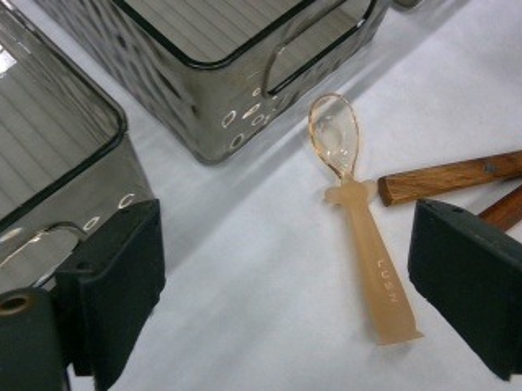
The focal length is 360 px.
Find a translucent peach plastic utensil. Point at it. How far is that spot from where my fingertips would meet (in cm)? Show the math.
Where the fingertips would meet: at (289, 219), depth ≈ 11.4 cm
Translucent peach plastic utensil: at (331, 124), depth ≈ 20.8 cm
Forward = object depth - fingertip depth = 20.8 - 11.4 = 9.4 cm
Right of the fingertips ≈ 3.3 cm
Down from the fingertips ≈ -4.9 cm
Straight-line distance = sqrt(forward^2 + right^2 + down^2) = sqrt(9.4^2 + 3.3^2 + (-4.9)^2) = 11.1 cm
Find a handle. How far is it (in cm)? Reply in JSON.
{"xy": [406, 186], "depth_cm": 18.5}
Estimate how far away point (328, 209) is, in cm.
18.8
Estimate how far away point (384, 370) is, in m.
0.160
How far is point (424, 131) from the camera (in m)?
0.213
